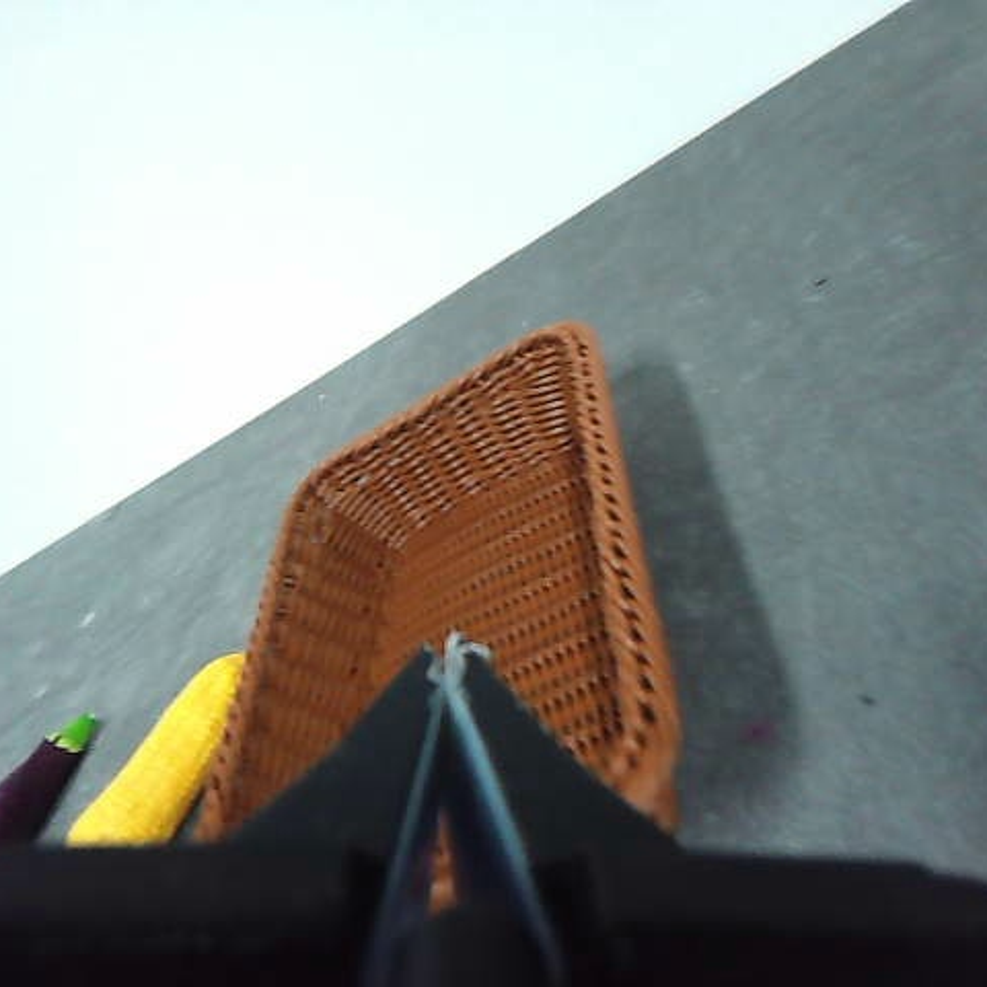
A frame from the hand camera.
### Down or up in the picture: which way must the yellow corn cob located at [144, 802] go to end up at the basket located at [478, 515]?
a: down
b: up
b

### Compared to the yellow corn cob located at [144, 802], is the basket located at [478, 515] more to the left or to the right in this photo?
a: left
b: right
b

